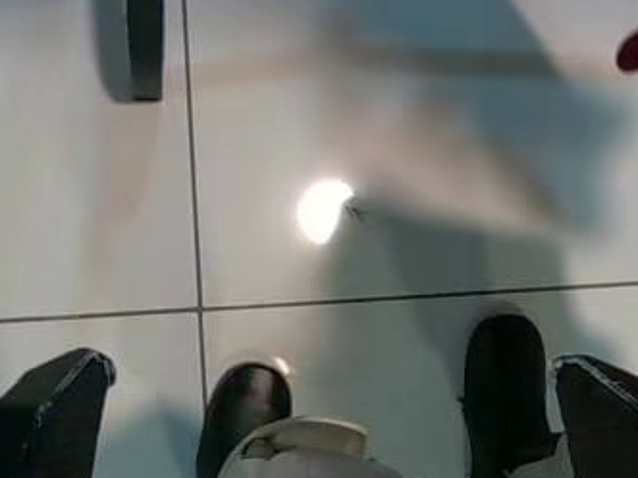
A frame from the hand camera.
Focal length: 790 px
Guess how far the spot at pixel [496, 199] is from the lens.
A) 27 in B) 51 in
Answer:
A) 27 in
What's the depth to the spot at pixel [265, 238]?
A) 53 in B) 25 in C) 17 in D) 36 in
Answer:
B) 25 in
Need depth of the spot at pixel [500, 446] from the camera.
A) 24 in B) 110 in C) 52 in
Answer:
A) 24 in
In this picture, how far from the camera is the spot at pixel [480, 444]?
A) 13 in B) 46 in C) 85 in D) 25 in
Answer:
D) 25 in
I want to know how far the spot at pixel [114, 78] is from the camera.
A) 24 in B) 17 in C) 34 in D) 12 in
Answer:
A) 24 in
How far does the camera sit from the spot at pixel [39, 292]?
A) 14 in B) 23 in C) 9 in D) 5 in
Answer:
B) 23 in
